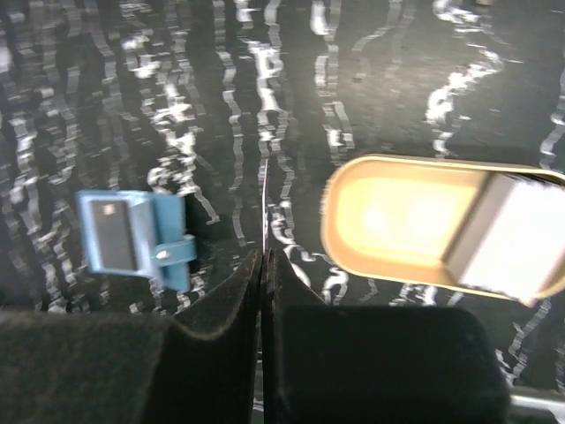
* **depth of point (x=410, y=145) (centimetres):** 30
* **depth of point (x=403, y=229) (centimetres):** 32
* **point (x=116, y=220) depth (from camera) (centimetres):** 39
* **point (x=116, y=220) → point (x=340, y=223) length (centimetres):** 25
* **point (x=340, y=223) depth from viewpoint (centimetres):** 33
